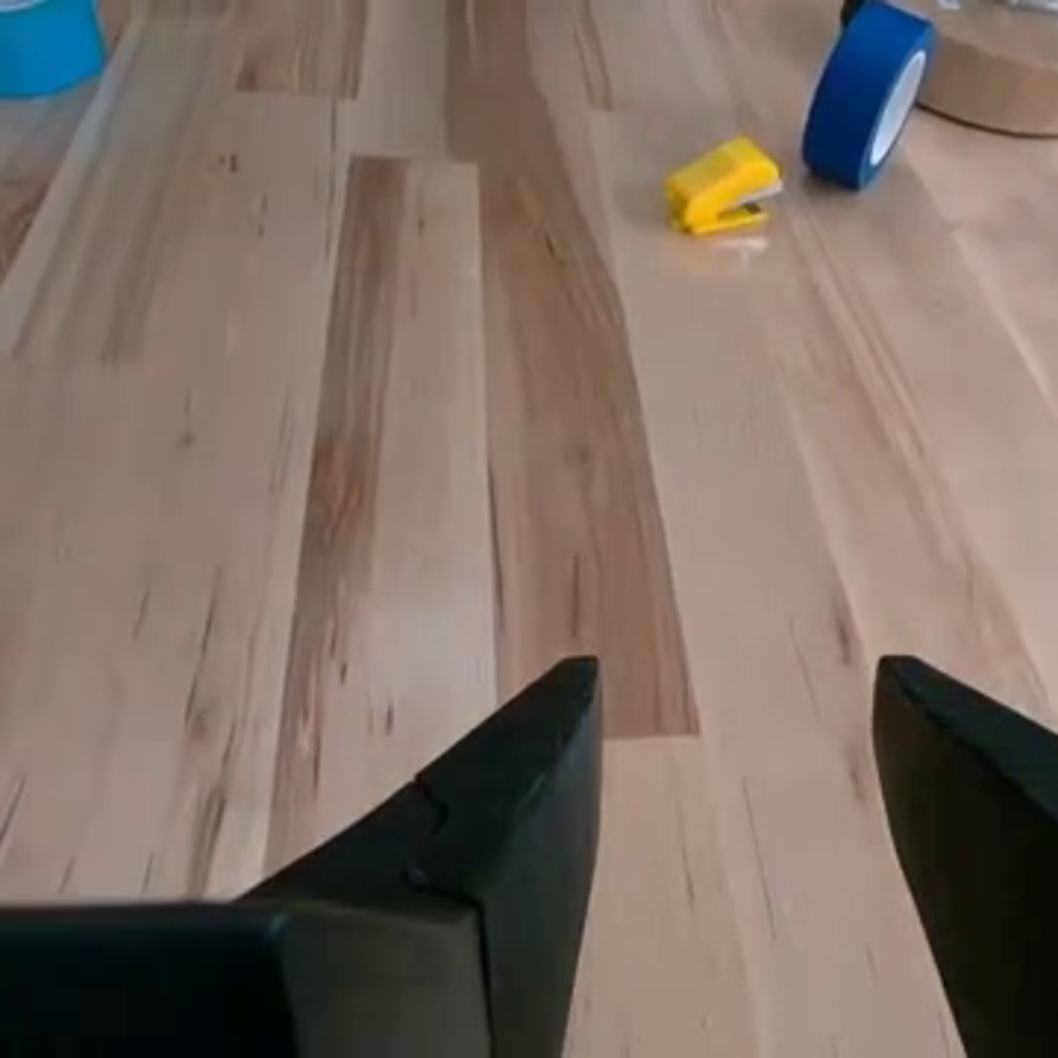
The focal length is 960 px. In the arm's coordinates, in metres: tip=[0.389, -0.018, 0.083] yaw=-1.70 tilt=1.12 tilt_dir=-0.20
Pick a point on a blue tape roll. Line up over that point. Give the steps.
Blue tape roll: pixel (1, 48)
Going straight down, the gripper lands at: (657, 971)
Gap right in the image ≈ -0.224 m
Gap up in the image ≈ 0.268 m
Image right, in the arm's axes = (cos(yaw), sin(yaw)) = (cos(-1.70), sin(-1.70)) = (-0.129, -0.992)
Image up, in the arm's axes = (-sin(yaw), cos(yaw)) = (0.992, -0.129)
Move = gap right × image right + gap up × image up = -0.224 × (-0.129, -0.992) + 0.268 × (0.992, -0.129) = (0.295, 0.188) m
New position = tip + move = (0.389, -0.018) + (0.295, 0.188) = (0.684, 0.170) m
Distance to move = √(0.295² + 0.188²) = 0.350 m
Lined up already (within 0.02 m)? 0.350 ≥ 0.02, so no
